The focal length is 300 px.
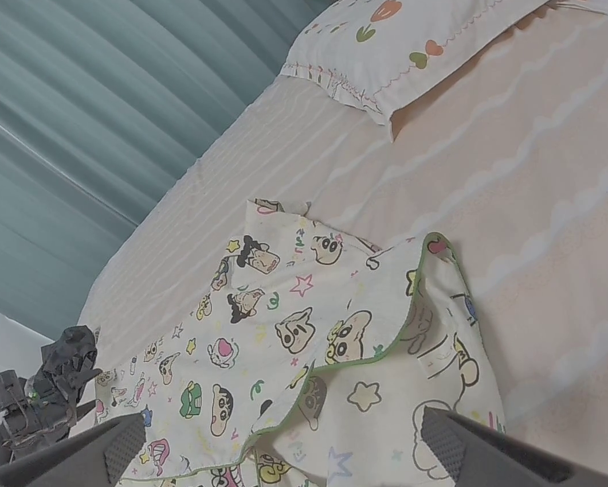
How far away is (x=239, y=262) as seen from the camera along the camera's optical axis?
14.18 inches

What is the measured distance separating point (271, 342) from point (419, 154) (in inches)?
9.53

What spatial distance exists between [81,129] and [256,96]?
3.038 ft

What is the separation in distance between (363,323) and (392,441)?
7.6cm

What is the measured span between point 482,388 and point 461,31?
15.50 inches

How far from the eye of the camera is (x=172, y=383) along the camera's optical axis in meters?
0.345

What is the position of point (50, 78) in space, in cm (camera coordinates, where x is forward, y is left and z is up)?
(105.7, 121.6, 85.0)

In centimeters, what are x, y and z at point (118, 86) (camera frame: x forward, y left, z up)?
(119.0, 87.2, 77.8)

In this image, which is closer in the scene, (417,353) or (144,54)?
(417,353)

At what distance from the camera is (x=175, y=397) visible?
1.059ft

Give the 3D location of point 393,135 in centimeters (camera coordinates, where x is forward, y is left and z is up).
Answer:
(34.2, -10.8, 12.9)

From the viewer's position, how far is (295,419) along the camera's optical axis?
20.8 centimetres

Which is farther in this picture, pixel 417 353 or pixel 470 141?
pixel 470 141

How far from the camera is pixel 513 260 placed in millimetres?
177

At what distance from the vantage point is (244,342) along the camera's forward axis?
0.291 m

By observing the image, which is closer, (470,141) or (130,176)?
(470,141)

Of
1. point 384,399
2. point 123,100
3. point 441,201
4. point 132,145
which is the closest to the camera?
point 384,399

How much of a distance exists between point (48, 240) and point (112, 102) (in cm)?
103.4

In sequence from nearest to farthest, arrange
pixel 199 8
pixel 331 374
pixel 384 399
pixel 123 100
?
pixel 384 399 < pixel 331 374 < pixel 199 8 < pixel 123 100

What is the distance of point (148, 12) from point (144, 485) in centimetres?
162.8

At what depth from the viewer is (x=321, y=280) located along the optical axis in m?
0.268

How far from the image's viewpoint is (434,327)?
187 mm

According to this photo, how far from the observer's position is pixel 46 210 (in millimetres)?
1420
